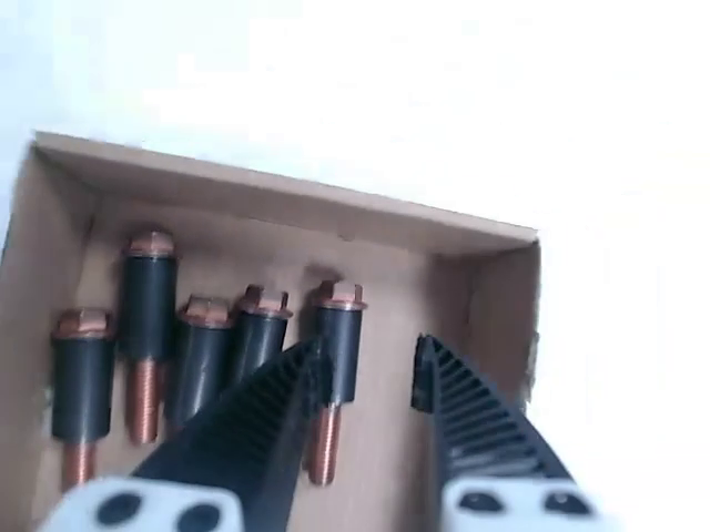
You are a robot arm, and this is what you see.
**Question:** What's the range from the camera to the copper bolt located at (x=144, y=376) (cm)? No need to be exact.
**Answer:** Roughly 17 centimetres.

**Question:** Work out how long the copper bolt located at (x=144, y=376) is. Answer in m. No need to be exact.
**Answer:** Roughly 0.03 metres.

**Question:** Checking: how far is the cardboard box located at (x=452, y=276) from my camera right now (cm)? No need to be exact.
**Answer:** Roughly 20 centimetres.

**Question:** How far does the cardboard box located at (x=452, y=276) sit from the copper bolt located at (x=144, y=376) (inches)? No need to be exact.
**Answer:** Roughly 5 inches.

